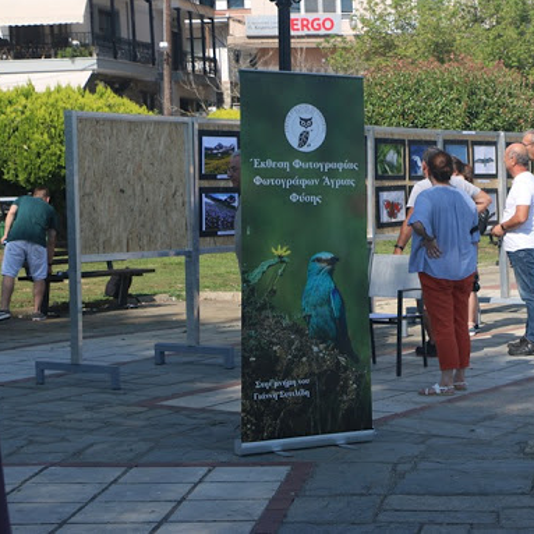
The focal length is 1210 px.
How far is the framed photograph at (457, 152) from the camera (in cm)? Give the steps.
Opposite edges: (443, 148), (469, 148)
Actual size: about 28.9 cm
Size in pixels = 469 - 443 = 26 px
Distance = focal length * actual size / size in pixels = 1210 * 28.9 / 26 = 1345.0 cm
